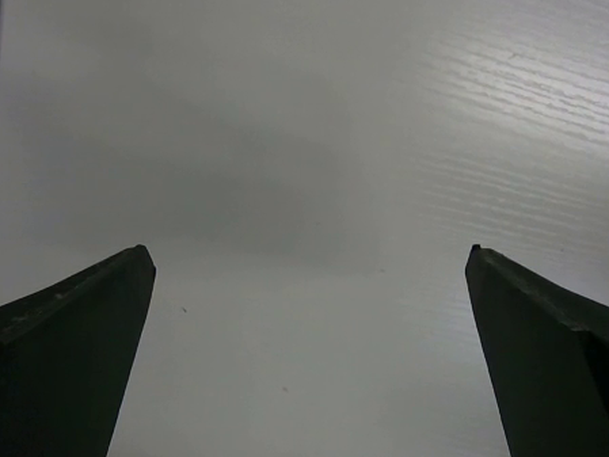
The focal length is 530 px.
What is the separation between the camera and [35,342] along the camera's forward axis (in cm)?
9.5

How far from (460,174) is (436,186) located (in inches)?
0.51

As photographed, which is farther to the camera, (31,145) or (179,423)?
(179,423)

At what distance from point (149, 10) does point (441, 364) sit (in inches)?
9.00

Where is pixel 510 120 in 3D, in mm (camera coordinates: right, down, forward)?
(97, -51, 242)

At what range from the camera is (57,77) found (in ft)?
0.83

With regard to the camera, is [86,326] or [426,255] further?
[426,255]

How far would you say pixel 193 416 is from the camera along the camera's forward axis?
30.7 cm

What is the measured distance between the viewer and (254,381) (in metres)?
0.30

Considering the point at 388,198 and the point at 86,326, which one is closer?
the point at 86,326

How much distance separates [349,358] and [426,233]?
0.08m

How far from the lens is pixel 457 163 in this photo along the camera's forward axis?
0.25 meters

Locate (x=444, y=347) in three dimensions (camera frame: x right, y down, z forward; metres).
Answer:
(0.074, 0.063, 0.282)

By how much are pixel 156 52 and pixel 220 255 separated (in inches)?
4.07

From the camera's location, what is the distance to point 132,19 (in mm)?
241

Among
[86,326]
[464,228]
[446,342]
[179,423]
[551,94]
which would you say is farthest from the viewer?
[179,423]

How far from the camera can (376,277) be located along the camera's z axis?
0.892 feet

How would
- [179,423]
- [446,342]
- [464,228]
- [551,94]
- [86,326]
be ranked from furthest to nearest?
[179,423] > [446,342] > [464,228] > [551,94] > [86,326]

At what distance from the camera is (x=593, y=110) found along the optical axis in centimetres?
23.7

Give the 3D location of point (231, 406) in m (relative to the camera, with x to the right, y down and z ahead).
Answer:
(-0.040, 0.098, 0.303)

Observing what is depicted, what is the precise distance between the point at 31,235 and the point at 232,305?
10.9cm

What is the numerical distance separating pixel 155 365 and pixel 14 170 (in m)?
0.12

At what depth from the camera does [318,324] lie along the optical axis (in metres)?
0.28
